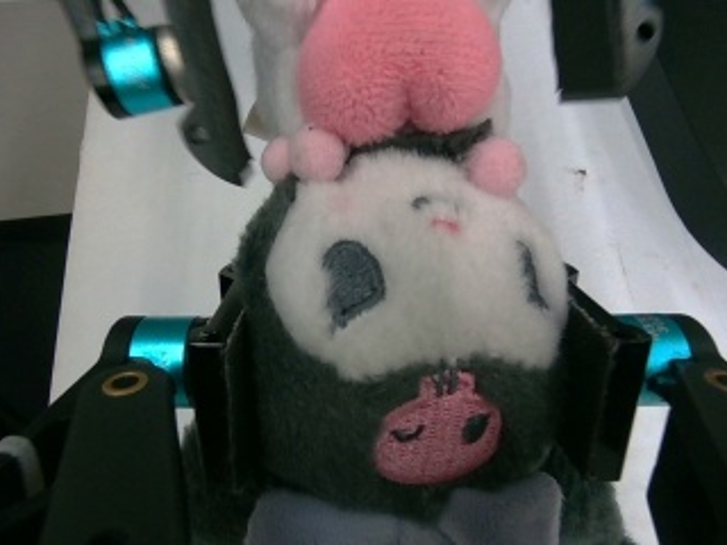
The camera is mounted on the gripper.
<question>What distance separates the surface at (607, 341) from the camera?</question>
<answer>6.8 cm</answer>
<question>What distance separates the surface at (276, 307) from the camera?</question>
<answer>5.9 cm</answer>
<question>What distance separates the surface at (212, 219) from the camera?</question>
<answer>24.1 cm</answer>
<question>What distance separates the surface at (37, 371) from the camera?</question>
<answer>33.5 cm</answer>
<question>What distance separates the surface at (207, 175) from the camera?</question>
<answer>25.1 cm</answer>
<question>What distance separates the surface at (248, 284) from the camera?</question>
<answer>6.6 cm</answer>
